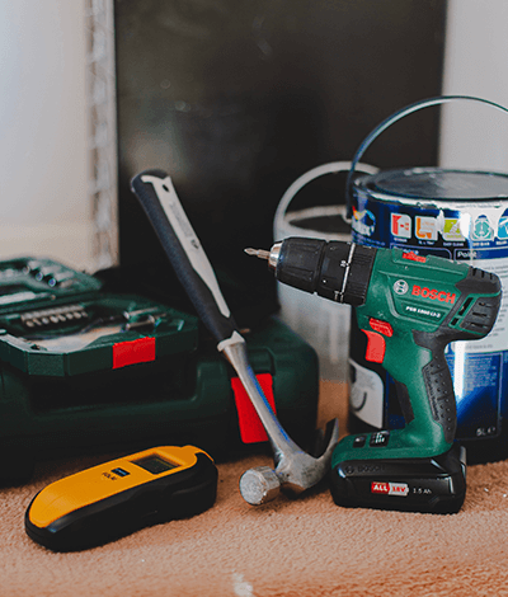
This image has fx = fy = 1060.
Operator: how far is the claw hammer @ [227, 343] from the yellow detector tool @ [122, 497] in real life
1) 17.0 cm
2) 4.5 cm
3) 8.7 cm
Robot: 1
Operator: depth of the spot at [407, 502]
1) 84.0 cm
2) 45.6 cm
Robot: 1
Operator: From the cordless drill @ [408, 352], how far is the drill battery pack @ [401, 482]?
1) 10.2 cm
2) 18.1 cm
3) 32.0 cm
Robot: 1
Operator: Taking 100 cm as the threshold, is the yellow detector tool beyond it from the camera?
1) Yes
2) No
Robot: 2
